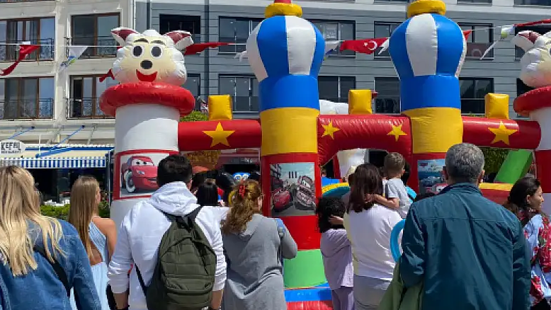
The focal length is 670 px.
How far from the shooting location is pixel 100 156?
71.6 feet

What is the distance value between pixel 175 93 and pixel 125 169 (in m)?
1.03

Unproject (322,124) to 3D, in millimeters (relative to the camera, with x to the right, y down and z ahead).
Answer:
(553, -353, 7875)

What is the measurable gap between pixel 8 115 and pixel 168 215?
2511cm

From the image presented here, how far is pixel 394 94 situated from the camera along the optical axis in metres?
26.8

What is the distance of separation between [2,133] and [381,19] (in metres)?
15.3

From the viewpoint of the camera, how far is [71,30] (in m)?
26.3

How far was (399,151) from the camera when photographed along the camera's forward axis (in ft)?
26.3

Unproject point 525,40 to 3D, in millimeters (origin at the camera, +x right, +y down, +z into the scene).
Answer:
(3391, -1553, 8901)

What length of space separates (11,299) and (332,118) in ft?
17.7

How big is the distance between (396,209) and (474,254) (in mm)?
1597

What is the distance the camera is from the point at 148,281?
12.0 feet

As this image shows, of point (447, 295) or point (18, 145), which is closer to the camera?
point (447, 295)

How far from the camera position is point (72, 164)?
848 inches

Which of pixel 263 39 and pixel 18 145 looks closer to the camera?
pixel 263 39

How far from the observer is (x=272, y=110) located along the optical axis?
7.68 metres

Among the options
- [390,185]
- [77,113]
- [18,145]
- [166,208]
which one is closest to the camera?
[166,208]

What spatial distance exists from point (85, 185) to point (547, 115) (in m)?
6.28

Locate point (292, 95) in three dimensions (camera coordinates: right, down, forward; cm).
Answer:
(20, -68, 765)

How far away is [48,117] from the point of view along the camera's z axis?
26.2 metres

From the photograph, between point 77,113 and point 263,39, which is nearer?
point 263,39

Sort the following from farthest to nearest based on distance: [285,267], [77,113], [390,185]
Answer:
[77,113], [285,267], [390,185]

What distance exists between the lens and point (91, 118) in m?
25.8
